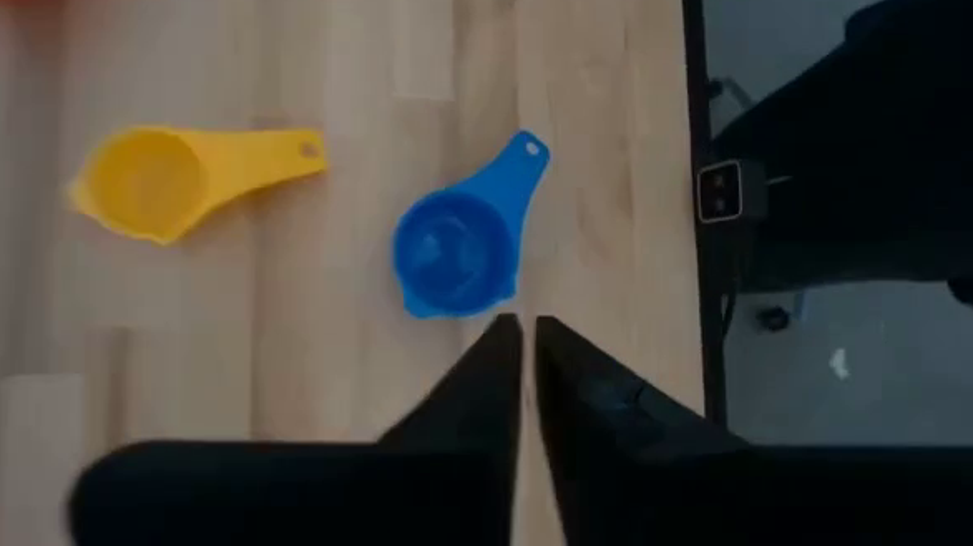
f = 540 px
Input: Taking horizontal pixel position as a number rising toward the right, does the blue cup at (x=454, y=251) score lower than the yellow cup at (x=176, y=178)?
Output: No.
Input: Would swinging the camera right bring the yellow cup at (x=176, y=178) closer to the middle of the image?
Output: No.
